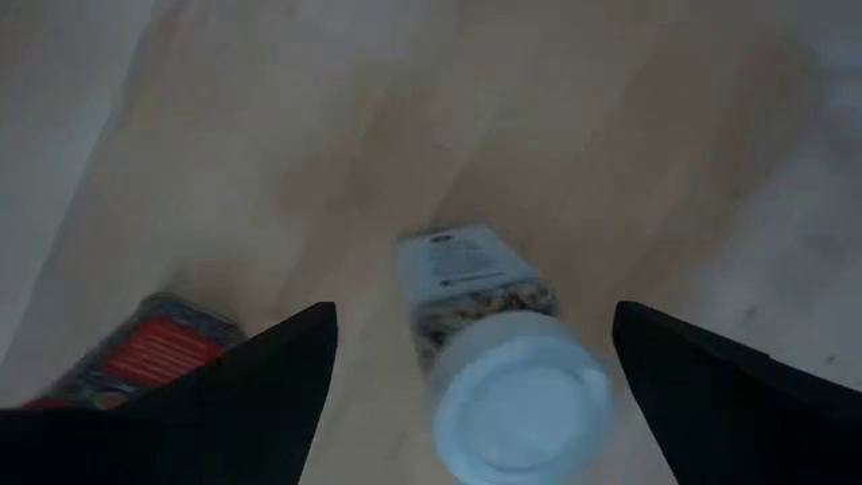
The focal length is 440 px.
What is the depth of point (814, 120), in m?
0.210
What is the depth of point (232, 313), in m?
0.195
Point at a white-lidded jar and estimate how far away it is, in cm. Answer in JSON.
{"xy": [519, 383], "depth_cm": 10.5}
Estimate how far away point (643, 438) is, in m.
0.254
